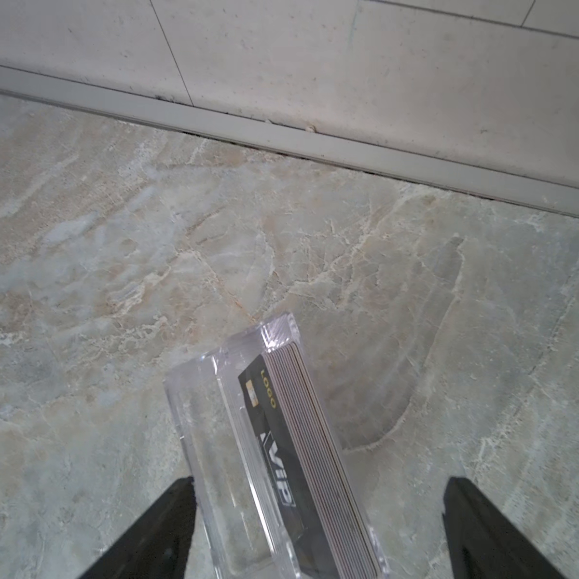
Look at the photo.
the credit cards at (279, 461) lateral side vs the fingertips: Left
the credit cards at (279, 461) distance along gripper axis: 3.6 centimeters
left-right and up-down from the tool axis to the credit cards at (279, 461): Left 1.5 centimeters, down 2.7 centimeters
